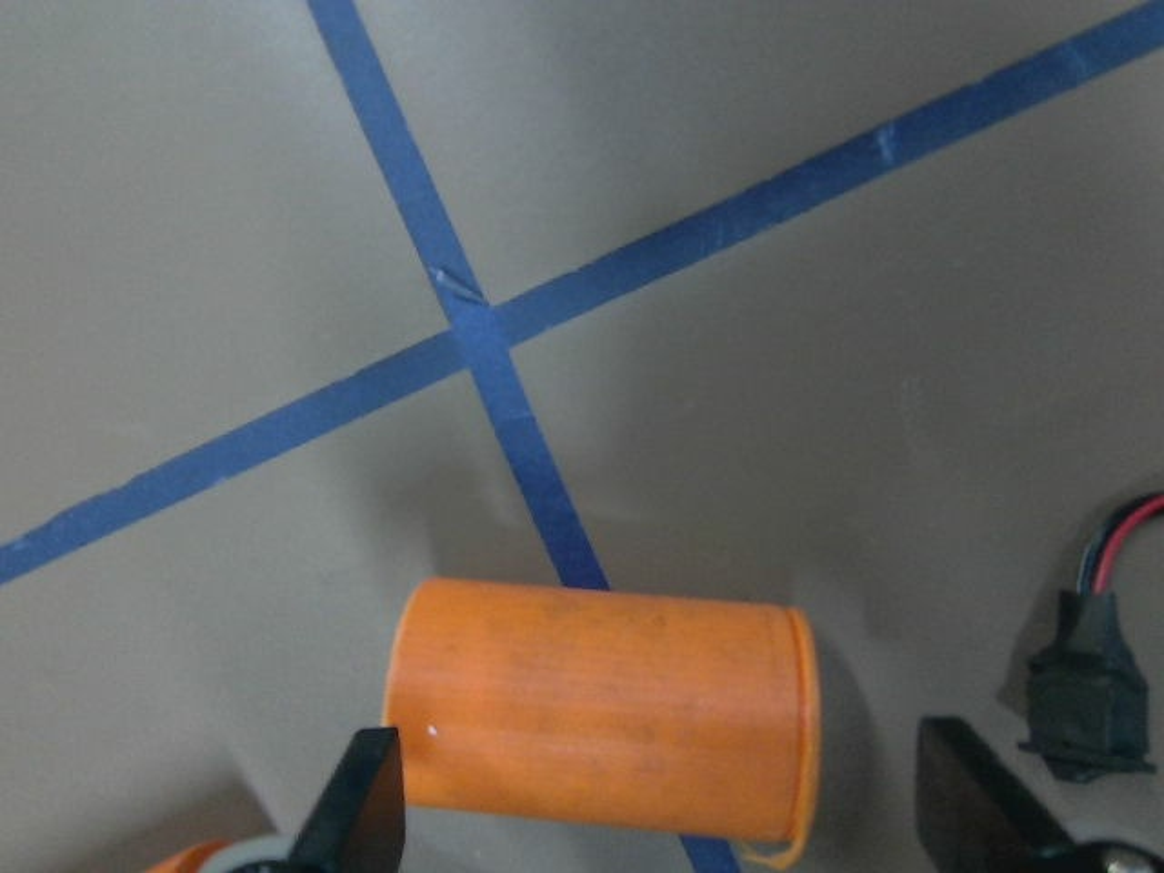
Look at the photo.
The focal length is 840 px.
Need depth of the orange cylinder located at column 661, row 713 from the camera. 15.6cm.
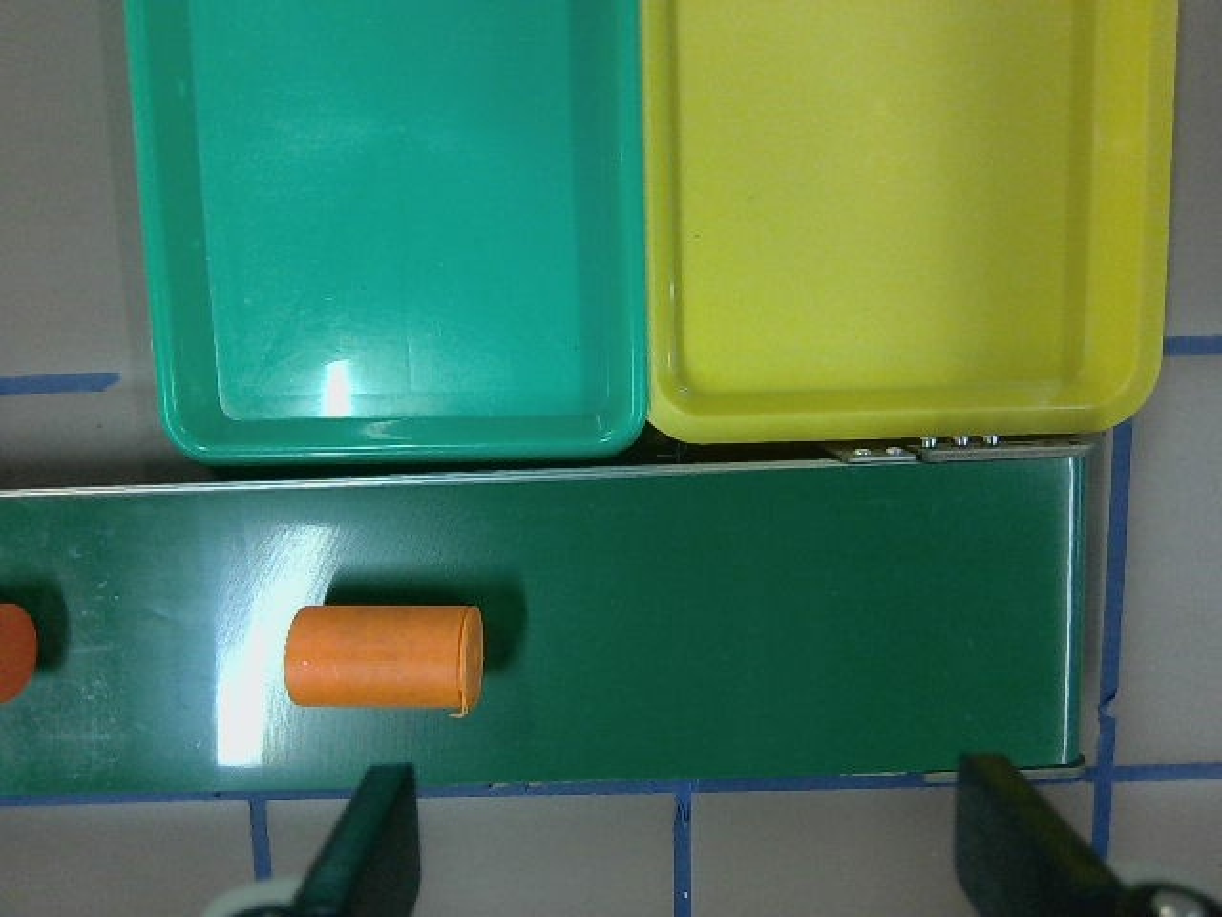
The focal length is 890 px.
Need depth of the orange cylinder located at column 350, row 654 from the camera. 40.1cm.
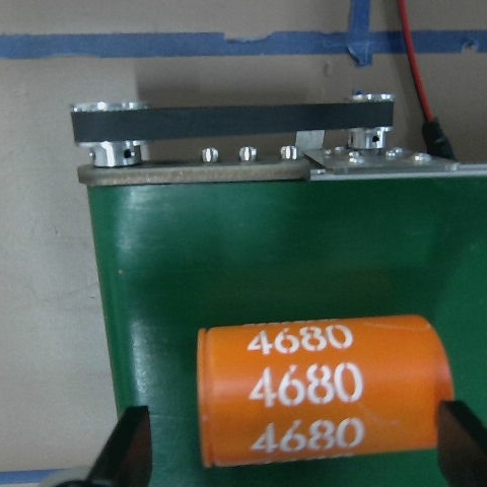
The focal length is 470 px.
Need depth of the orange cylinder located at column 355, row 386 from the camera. 15.6cm.
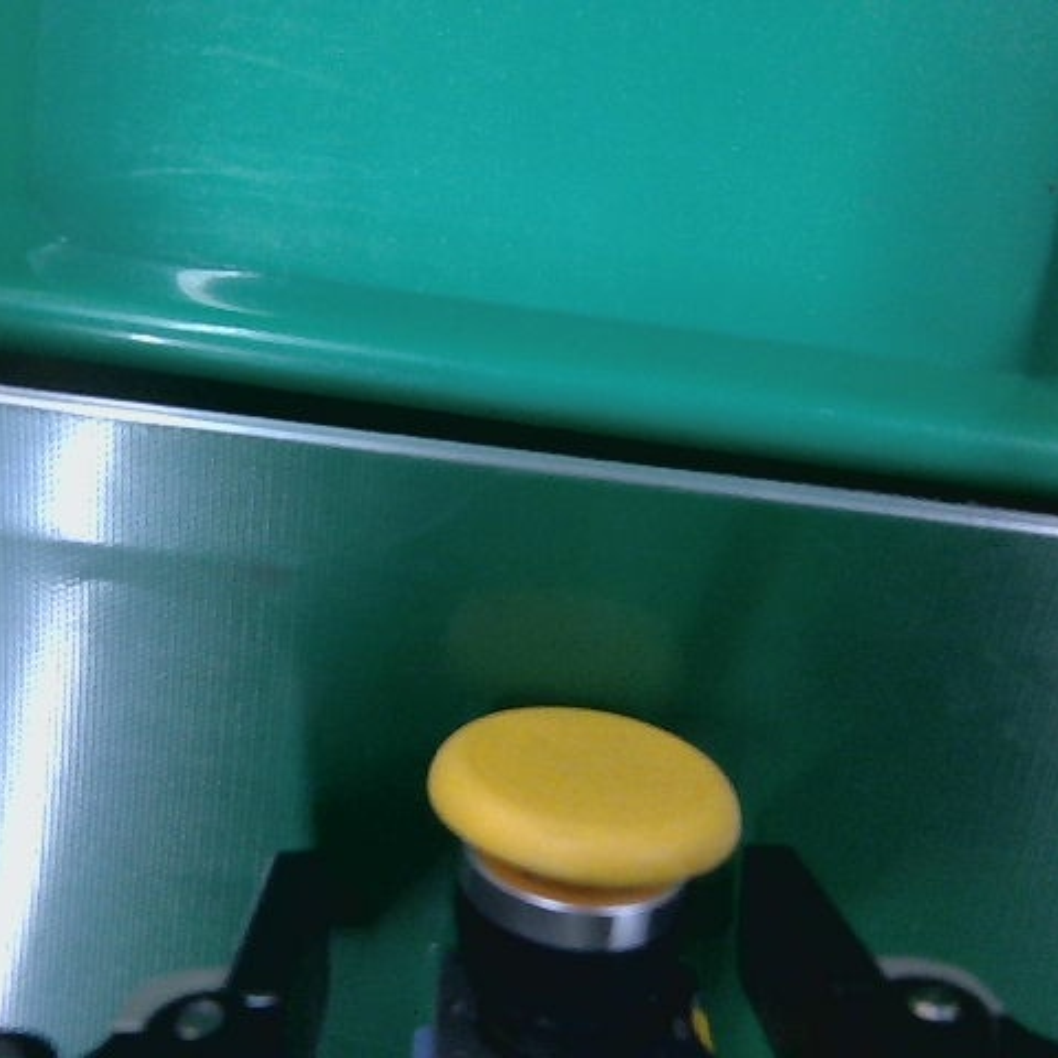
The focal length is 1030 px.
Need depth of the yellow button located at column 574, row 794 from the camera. 12.8cm.
